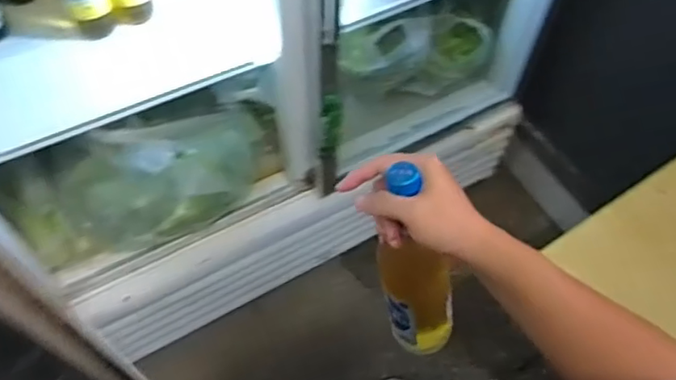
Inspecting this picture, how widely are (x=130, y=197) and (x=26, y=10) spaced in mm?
365

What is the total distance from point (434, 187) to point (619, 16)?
1046 mm

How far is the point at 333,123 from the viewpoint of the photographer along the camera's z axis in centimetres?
106.2

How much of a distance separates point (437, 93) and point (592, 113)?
402 millimetres

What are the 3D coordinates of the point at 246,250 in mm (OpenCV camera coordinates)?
(-200, 134, 1315)

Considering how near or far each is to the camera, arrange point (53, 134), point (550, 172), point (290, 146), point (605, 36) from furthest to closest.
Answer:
point (550, 172) > point (605, 36) > point (290, 146) > point (53, 134)

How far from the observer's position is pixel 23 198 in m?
1.094

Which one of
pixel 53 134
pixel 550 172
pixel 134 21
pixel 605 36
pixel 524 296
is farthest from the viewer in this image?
pixel 550 172

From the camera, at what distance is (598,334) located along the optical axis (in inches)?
17.55

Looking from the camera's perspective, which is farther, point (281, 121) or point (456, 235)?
point (281, 121)

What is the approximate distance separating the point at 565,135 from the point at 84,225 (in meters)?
1.182

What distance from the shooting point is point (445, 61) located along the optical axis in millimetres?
1327

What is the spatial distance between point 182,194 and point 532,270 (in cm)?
76.0

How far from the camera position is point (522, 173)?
1.679 m

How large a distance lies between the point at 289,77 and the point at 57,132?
0.383 m

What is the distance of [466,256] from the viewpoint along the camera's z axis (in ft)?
1.555

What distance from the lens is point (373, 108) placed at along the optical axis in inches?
53.23

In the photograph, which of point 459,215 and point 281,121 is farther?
point 281,121

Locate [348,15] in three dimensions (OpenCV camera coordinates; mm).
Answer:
(22, -334, 1132)

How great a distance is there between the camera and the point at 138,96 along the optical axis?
102.3 centimetres

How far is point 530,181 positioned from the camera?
1.672 meters

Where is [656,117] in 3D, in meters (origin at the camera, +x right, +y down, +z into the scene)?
(0.718, -0.164, 1.294)

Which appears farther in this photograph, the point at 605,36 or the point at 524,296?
the point at 605,36
